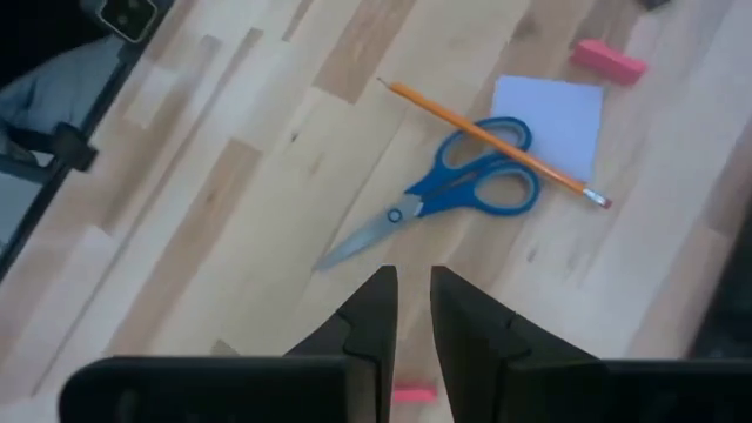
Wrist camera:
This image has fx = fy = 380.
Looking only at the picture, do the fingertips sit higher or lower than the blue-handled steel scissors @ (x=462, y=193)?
Lower
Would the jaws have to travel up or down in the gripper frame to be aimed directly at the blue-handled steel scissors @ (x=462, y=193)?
Down
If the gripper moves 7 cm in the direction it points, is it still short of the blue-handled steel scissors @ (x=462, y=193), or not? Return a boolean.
True
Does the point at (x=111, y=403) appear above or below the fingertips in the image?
Below
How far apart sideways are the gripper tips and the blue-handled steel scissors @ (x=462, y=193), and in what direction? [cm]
Right by 5.2 cm
